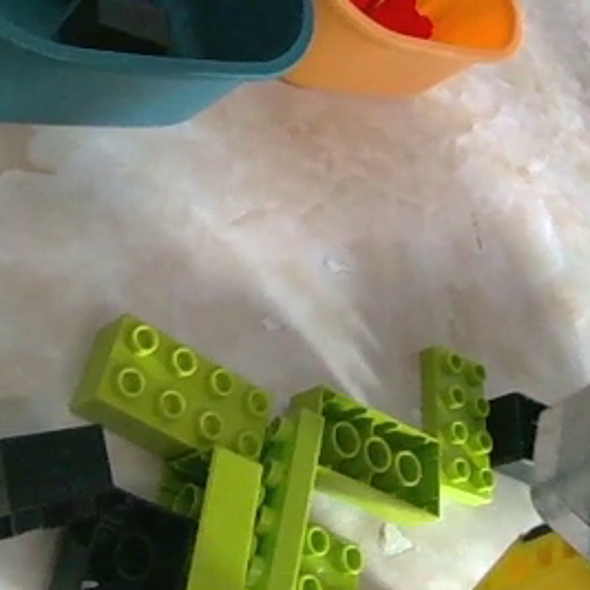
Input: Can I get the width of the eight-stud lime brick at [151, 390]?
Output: 3.4 cm.
